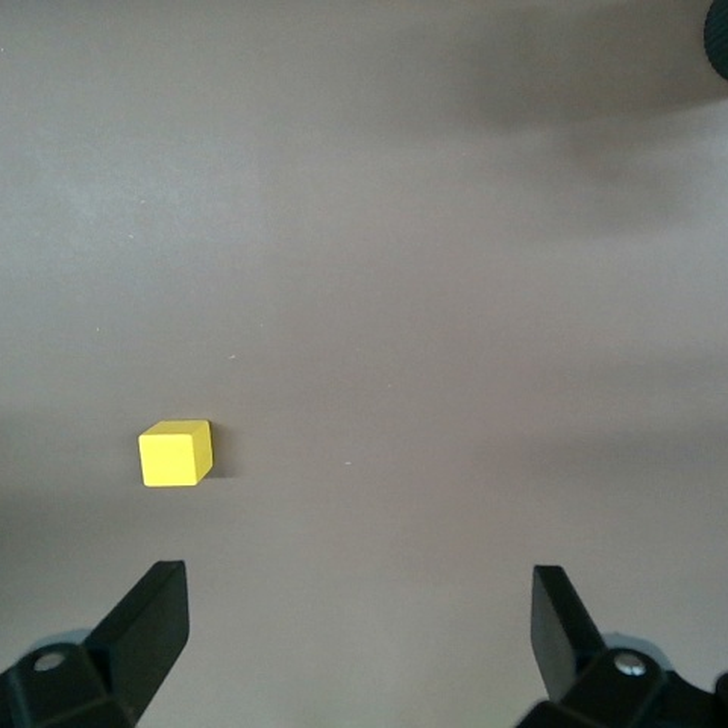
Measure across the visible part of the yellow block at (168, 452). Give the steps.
Real span ≈ 6.5 cm
Edge pixels: (140, 452), (213, 452)
Apparent span = 213 − 140 = 73 px
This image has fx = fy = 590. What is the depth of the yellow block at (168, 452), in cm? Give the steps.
Distance from the camera = focal length × real span ÷ apparent span = 590 × 6.5 ÷ 73 = 52.5 cm
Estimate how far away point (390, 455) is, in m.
0.579
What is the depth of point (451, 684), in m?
0.626
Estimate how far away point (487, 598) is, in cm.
60.6
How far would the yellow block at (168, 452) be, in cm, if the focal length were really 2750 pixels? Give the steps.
Distance from the camera = focal length × real span ÷ apparent span = 2750 × 6.5 ÷ 73 = 244.9 cm
